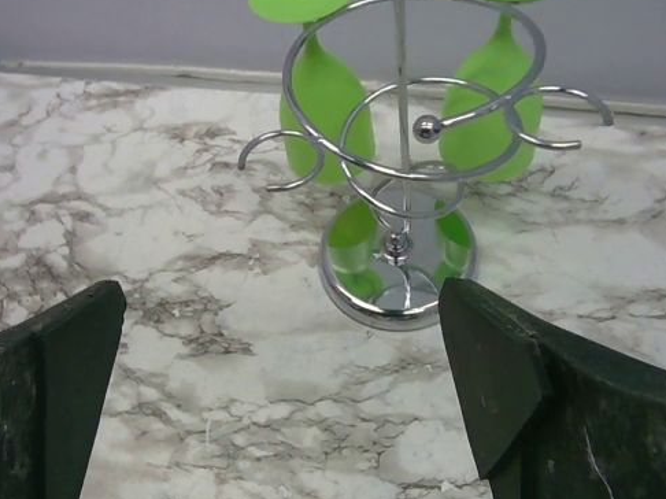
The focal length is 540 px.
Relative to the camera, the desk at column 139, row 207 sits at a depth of 58.7 cm.
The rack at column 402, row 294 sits 47.7 cm from the camera.
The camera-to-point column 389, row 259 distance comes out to 49.4 cm.
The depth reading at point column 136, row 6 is 64.7 cm.
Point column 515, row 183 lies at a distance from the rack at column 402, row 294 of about 17.7 cm.
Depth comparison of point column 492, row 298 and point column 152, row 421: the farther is point column 152, row 421.
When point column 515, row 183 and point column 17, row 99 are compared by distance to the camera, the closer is point column 515, row 183.
